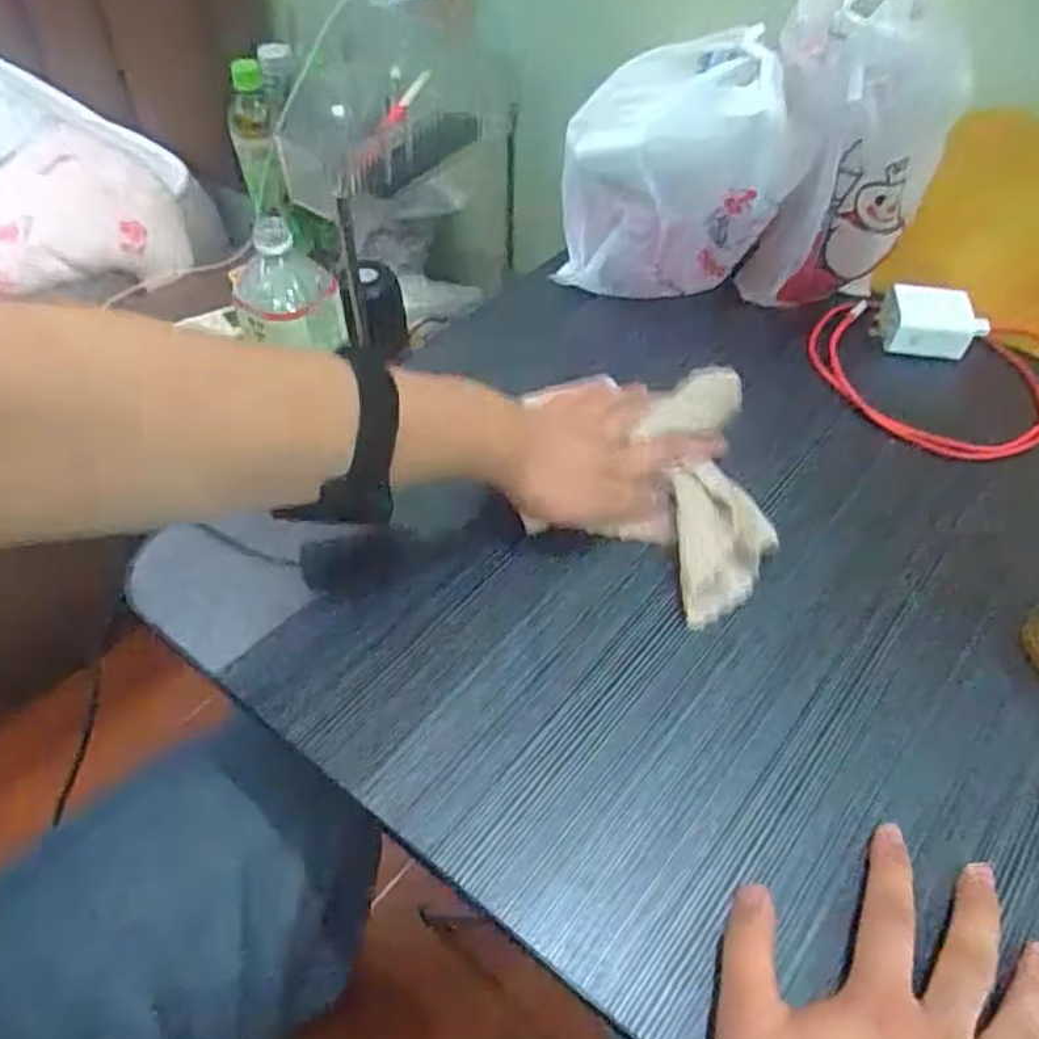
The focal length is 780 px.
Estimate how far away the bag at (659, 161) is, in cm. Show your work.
Endpoints: (672, 43), (672, 298)
True span ≈ 19.6 cm
Apparent span = 298 − 43 = 255 px
Depth = focal length × true span / apparent span = 780 × 19.6 / 255 = 60.0 cm
